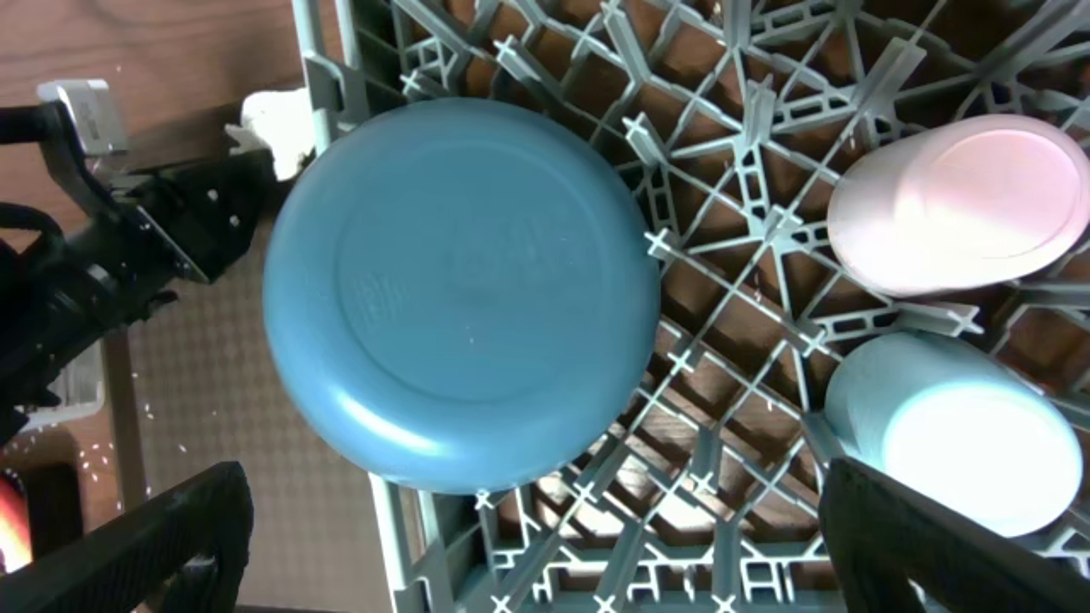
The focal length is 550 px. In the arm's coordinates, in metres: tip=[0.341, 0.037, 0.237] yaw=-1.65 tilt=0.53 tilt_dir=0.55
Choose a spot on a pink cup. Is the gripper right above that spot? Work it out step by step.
Pink cup: pixel (959, 206)
Where the gripper would land: (676, 363)
Gap right in the image ≈ 0.105 m
Gap up in the image ≈ 0.069 m
Image right, in the arm's axes = (cos(yaw), sin(yaw)) = (cos(-1.65), sin(-1.65)) = (-0.079, -0.997)
Image up, in the arm's axes = (-sin(yaw), cos(yaw)) = (0.997, -0.079)
Move = gap right × image right + gap up × image up = 0.105 × (-0.079, -0.997) + 0.069 × (0.997, -0.079) = (0.060, -0.110) m
Goal = tip + move = (0.341, 0.037) + (0.060, -0.110) = (0.401, -0.073) m
Distance to move = √(0.060² + (-0.110)²) = 0.125 m
Lined up (within 0.02 m)? 0.125 ≥ 0.02, so no
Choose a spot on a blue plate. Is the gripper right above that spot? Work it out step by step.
Blue plate: pixel (464, 271)
Where the gripper would land: (676, 363)
Gap right in the image ≈ -0.082 m
Gap up in the image ≈ 0.049 m
Image right, in the arm's axes = (cos(yaw), sin(yaw)) = (cos(-1.65), sin(-1.65)) = (-0.079, -0.997)
Image up, in the arm's axes = (-sin(yaw), cos(yaw)) = (0.997, -0.079)
Move = gap right × image right + gap up × image up = -0.082 × (-0.079, -0.997) + 0.049 × (0.997, -0.079) = (0.055, 0.078) m
Goal = tip + move = (0.341, 0.037) + (0.055, 0.078) = (0.396, 0.115) m
Distance to move = √(0.055² + 0.078²) = 0.095 m
Lined up (within 0.02 m)? 0.095 ≥ 0.02, so no
